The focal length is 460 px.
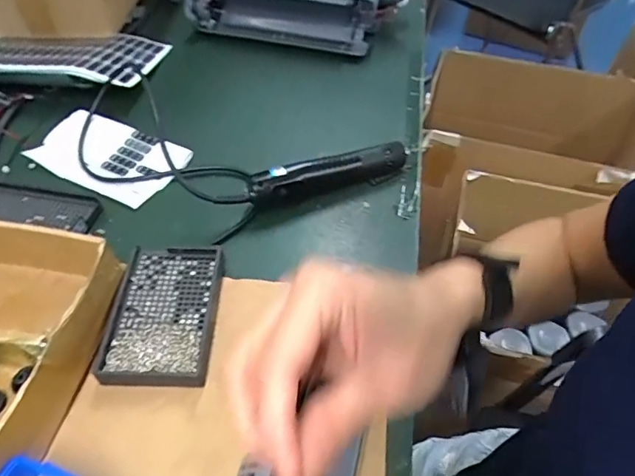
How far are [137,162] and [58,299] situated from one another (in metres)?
0.202

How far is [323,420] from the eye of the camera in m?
0.189

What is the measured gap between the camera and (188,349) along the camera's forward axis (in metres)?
0.400

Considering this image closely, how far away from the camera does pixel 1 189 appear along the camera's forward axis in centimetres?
52.3

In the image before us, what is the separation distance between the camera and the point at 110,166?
571mm

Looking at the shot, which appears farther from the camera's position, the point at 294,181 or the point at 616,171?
the point at 616,171

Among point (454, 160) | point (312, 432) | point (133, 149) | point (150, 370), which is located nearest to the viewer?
point (312, 432)

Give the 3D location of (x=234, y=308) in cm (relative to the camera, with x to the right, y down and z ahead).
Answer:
(-7.8, 6.6, 43.4)

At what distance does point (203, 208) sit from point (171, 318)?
6.67 inches

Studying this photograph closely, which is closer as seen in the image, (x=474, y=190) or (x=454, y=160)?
(x=474, y=190)

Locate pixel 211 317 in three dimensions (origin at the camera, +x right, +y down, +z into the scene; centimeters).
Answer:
(-9.8, 7.3, 42.4)

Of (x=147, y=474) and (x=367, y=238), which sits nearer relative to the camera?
(x=147, y=474)

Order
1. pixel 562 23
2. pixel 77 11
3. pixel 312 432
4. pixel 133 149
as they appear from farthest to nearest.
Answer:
1. pixel 562 23
2. pixel 77 11
3. pixel 133 149
4. pixel 312 432

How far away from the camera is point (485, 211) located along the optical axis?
0.919 m

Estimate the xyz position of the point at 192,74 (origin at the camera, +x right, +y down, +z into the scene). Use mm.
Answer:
(-255, -335, 942)

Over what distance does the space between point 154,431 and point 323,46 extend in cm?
65.8

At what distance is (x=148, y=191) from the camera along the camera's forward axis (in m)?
0.545

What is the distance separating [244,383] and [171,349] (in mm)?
239

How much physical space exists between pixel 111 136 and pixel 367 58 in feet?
1.430

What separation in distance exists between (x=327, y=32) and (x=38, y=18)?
1.567 ft

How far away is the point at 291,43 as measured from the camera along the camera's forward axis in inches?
31.28

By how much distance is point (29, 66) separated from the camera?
0.628 metres

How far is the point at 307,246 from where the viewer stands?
0.516m
